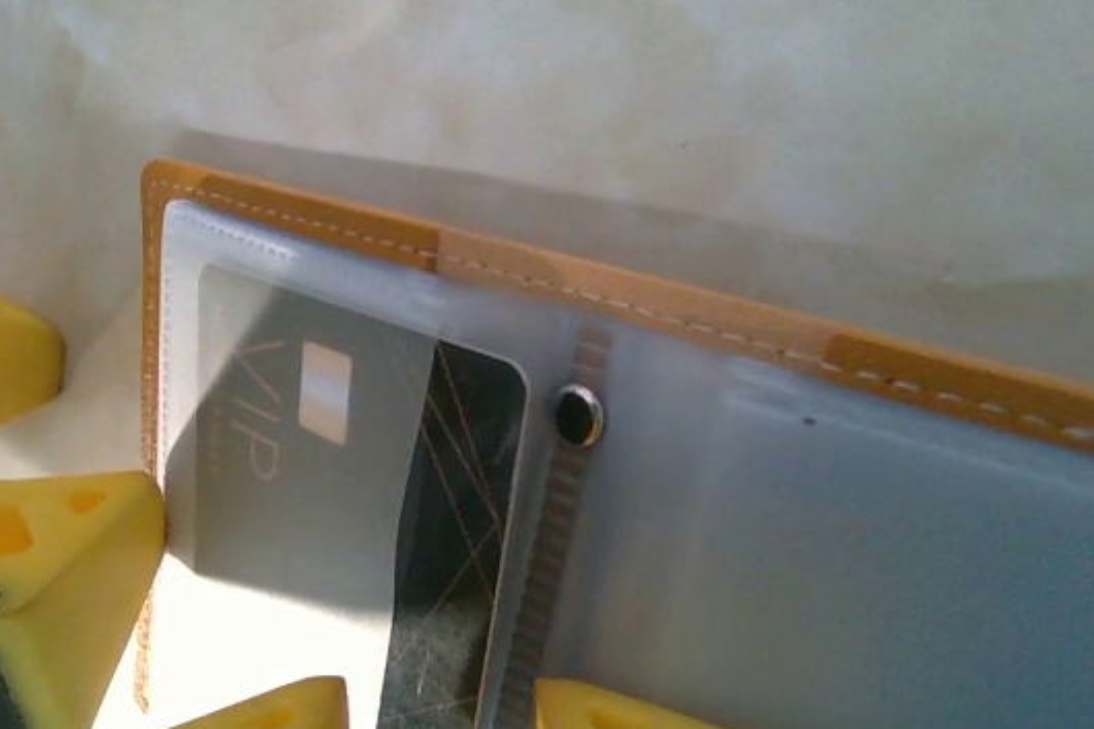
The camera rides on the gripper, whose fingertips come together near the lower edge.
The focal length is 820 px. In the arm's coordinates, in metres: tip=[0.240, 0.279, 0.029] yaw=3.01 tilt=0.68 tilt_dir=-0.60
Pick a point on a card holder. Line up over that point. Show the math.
Card holder: pixel (816, 558)
Going straight down, the gripper lands at: (485, 687)
Error right in the picture ≈ 0.036 m
Error up in the picture ≈ 0.023 m
Picture right, in the arm's axes = (cos(yaw), sin(yaw)) = (cos(3.01), sin(3.01)) = (-0.991, 0.131)
Picture up, in the arm's axes = (-sin(yaw), cos(yaw)) = (-0.131, -0.991)
Move = error right · picture right + error up · picture up = 0.036 · (-0.991, 0.131) + 0.023 · (-0.131, -0.991) = (-0.039, -0.018) m
Target = tip + move = (0.240, 0.279) + (-0.039, -0.018) = (0.201, 0.261) m
Length of the move = √((-0.039)² + (-0.018)²) = 0.043 m
Already lined up (within 0.02 m)? 0.043 ≥ 0.02, so no
